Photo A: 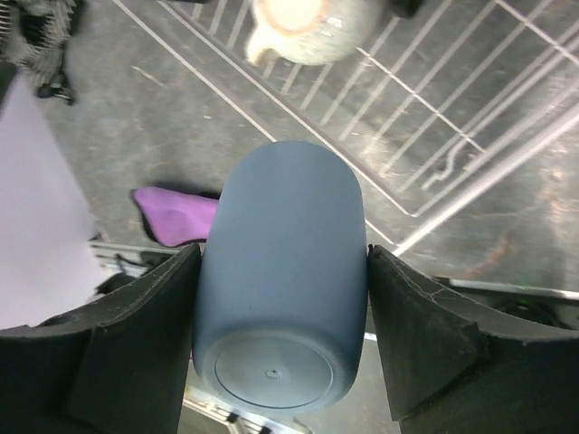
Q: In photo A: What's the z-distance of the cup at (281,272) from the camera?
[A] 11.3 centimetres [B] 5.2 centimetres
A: A
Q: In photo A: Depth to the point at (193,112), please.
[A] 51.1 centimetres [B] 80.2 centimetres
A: A
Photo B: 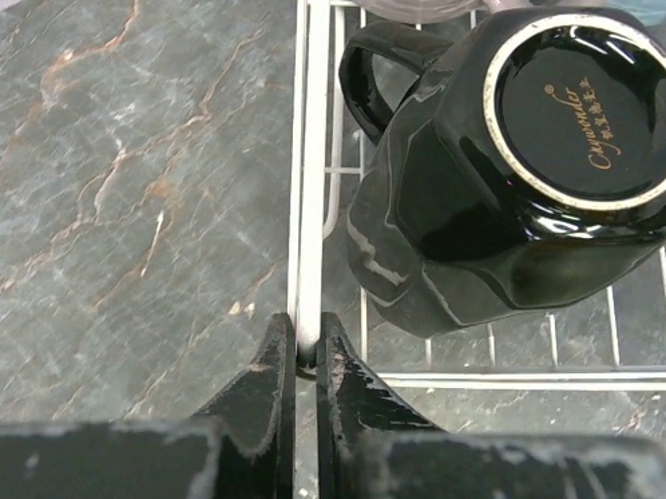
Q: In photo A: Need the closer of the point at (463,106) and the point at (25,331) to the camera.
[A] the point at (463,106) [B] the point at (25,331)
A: B
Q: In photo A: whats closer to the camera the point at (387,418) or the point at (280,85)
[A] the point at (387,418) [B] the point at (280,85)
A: B
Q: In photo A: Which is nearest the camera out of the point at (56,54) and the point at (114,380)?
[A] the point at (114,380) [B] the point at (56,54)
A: A
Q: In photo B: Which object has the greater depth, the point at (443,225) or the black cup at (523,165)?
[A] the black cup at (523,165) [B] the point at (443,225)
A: B
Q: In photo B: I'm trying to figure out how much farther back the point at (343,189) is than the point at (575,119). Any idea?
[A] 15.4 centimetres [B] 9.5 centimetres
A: A
